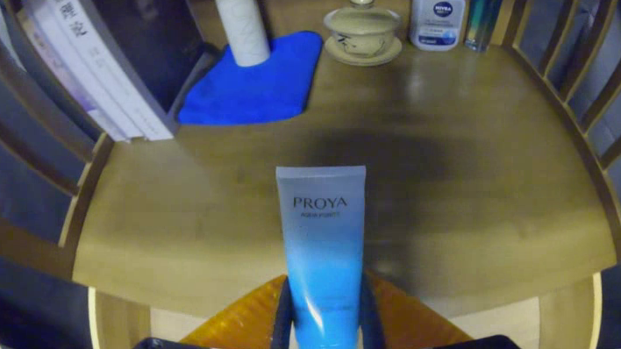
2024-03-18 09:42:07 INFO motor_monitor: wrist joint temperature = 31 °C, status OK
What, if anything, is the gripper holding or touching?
The gripper is holding a blue tube labelled PROYA.

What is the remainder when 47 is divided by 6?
The remainder is 5.

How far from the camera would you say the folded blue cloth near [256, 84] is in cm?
The distance from the camera to the folded blue cloth near [256, 84] is 26.7 cm.

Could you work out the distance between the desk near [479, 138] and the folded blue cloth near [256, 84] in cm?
Measured in 3D, the distance from the desk near [479, 138] to the folded blue cloth near [256, 84] is 22.0 cm.

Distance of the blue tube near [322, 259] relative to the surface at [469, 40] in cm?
The surface at [469, 40] and the blue tube near [322, 259] are 35.9 cm apart.

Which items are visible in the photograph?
The photograph shows a PROYA tube, a blue cloth, books, a lidded cup on a saucer, a NIVEA bottle and other containers on a wooden surface.

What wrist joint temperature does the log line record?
31 °C

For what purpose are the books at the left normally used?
Books are normally used for reading.

